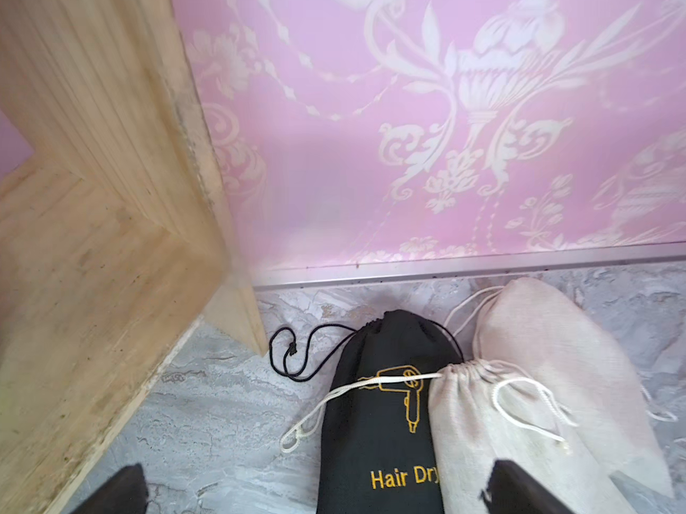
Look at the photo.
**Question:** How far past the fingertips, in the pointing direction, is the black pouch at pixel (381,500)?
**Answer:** It's 5.5 in.

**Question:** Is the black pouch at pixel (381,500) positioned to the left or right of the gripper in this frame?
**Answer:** Hmm, right.

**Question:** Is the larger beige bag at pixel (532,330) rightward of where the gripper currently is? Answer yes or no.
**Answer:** yes

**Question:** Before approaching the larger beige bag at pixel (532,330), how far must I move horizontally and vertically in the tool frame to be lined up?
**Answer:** You'd move 9.6 in right and 5.7 in down.

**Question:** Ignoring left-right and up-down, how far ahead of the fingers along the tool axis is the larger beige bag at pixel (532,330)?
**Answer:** 10.8 in.

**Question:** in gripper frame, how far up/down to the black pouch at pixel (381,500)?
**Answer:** The gripper should go 8.8 in down.

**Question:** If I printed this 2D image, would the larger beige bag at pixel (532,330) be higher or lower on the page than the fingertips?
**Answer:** In the 2D image, the larger beige bag at pixel (532,330) appears higher than the fingertips.

